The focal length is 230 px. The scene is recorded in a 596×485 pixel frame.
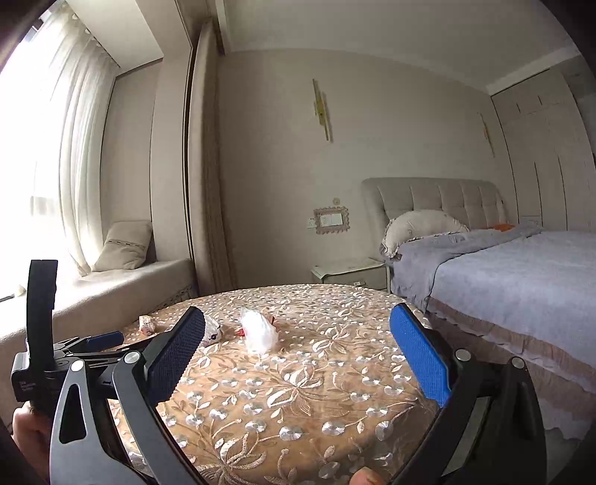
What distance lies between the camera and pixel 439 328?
3.095 feet

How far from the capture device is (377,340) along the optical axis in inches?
14.47

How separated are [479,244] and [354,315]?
122.2 cm

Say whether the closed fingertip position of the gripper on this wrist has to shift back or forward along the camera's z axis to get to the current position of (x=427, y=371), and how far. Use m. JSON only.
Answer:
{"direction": "back", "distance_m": 0.060}

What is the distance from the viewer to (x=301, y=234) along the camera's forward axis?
172.7 cm

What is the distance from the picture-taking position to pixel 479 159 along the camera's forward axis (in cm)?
190.1

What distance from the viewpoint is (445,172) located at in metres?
1.838

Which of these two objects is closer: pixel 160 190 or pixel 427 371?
pixel 427 371

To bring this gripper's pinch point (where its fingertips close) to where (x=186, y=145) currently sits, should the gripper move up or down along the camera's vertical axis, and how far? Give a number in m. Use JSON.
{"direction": "up", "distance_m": 0.651}

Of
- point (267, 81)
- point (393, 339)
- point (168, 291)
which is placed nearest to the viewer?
point (393, 339)

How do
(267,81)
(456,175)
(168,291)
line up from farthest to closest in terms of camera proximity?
(456,175) > (267,81) > (168,291)

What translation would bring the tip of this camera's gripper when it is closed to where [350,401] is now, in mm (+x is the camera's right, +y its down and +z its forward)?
(63, 150, 94)

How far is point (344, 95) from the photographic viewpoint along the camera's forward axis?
5.554 feet

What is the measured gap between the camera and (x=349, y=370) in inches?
11.55

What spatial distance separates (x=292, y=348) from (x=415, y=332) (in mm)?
340

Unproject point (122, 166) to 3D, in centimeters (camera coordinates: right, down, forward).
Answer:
(-120.4, -54.2, 117.5)

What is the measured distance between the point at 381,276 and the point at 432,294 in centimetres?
44.6

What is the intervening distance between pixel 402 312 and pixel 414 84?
2722mm

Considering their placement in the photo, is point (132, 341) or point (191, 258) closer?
point (132, 341)

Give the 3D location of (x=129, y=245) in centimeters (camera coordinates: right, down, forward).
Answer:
(-98.4, -0.1, 108.5)

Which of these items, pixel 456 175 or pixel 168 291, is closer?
pixel 168 291

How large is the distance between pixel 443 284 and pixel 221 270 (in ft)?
3.886

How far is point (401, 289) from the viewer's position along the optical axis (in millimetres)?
1303

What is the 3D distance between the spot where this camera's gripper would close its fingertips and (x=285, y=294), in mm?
631

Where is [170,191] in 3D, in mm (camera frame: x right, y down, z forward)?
(-760, -321, 1202)

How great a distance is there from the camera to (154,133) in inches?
45.62

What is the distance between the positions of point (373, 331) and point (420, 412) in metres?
0.210
